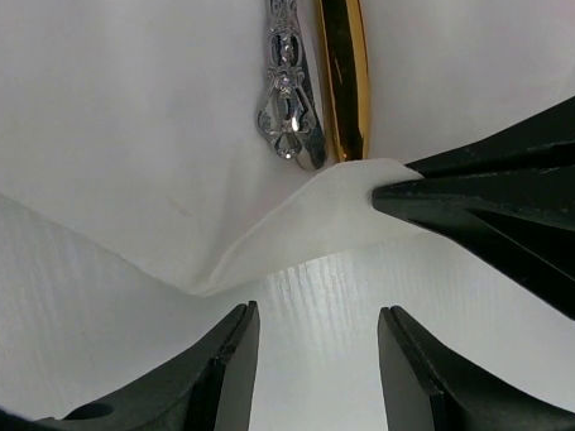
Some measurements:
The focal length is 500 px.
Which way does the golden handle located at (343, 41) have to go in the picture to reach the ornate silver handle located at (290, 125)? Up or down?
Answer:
down
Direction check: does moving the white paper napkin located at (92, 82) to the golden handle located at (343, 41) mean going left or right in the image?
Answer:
right
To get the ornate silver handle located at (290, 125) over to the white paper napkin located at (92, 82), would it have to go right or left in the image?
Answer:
left
